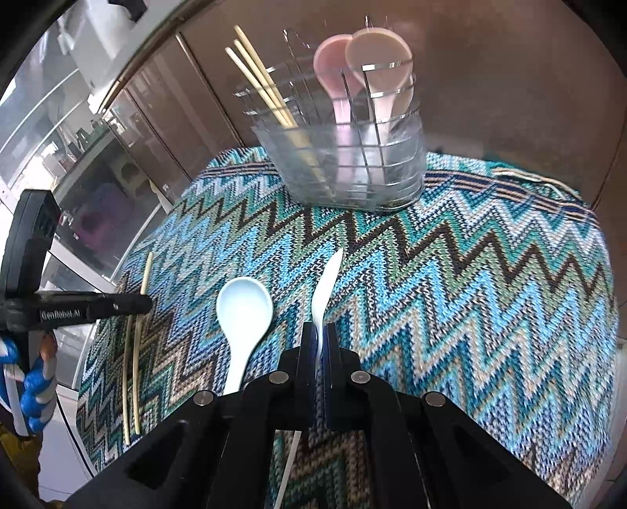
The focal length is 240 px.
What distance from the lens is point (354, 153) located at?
16.3 cm

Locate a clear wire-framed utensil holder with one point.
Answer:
[352, 171]

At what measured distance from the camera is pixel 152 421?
0.519 ft

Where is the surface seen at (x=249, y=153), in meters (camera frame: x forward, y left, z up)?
(0.351, 0.114, 0.184)

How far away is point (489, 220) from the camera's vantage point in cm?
17.1

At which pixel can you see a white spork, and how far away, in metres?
(325,285), 0.134 metres

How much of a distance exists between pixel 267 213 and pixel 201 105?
0.27 m

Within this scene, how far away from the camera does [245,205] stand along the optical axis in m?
0.27

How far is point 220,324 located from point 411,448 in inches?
6.63

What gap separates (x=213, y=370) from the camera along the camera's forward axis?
0.573ft

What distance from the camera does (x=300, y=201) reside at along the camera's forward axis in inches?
9.52

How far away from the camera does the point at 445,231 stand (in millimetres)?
179

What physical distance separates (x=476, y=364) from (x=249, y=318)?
166 millimetres

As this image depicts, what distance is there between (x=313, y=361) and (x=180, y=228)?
0.29 m

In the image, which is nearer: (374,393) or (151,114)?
(374,393)

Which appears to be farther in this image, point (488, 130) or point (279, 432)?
point (488, 130)

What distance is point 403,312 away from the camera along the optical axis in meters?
0.16

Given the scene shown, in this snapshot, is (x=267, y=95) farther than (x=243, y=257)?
No

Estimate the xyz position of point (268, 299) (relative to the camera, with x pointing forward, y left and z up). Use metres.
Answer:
(0.174, 0.037, -0.024)
